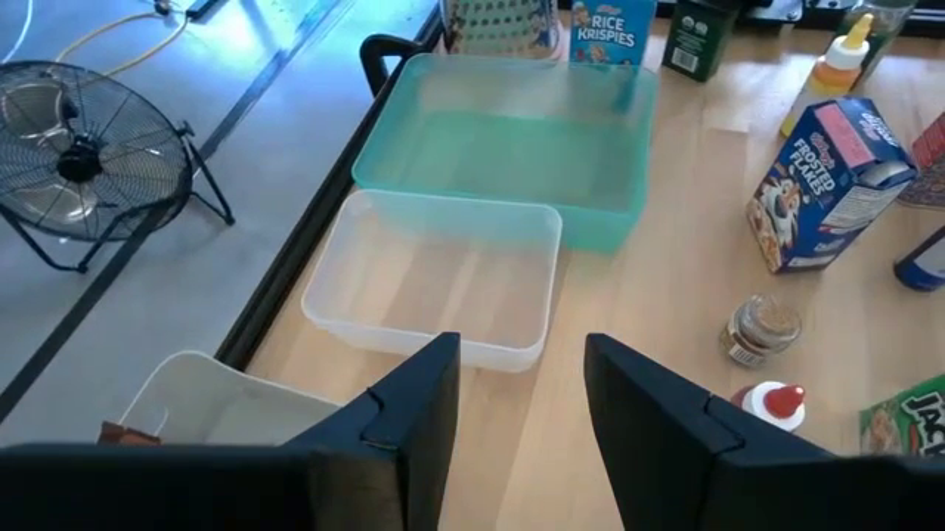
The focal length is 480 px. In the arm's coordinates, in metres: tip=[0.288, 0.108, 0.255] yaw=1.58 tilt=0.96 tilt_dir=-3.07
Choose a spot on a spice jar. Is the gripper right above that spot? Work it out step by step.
Spice jar: pixel (762, 329)
Going straight down, the gripper lands at: (529, 516)
Gap right in the picture ≈ 0.167 m
Gap up in the picture ≈ 0.105 m
Picture right, in the arm's axes = (cos(yaw), sin(yaw)) = (cos(1.58), sin(1.58)) = (-0.009, 1.000)
Picture up, in the arm's axes = (-sin(yaw), cos(yaw)) = (-1.000, -0.009)
Move = gap right × picture right + gap up × picture up = 0.167 × (-0.009, 1.000) + 0.105 × (-1.000, -0.009) = (-0.107, 0.166) m
Target = tip + move = (0.288, 0.108) + (-0.107, 0.166) = (0.181, 0.274) m
Distance to move = √((-0.107)² + 0.166²) = 0.197 m
Lined up (within 0.02 m)? 0.197 ≥ 0.02, so no
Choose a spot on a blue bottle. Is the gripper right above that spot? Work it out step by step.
Blue bottle: pixel (920, 267)
Going straight down, the gripper lands at: (529, 516)
Gap right in the picture ≈ 0.315 m
Gap up in the picture ≈ 0.164 m
Picture right, in the arm's axes = (cos(yaw), sin(yaw)) = (cos(1.58), sin(1.58)) = (-0.009, 1.000)
Picture up, in the arm's axes = (-sin(yaw), cos(yaw)) = (-1.000, -0.009)
Move = gap right × picture right + gap up × picture up = 0.315 × (-0.009, 1.000) + 0.164 × (-1.000, -0.009) = (-0.167, 0.314) m
Target = tip + move = (0.288, 0.108) + (-0.167, 0.314) = (0.121, 0.422) m
Distance to move = √((-0.167)² + 0.314²) = 0.356 m
Lined up (within 0.02 m)? 0.356 ≥ 0.02, so no
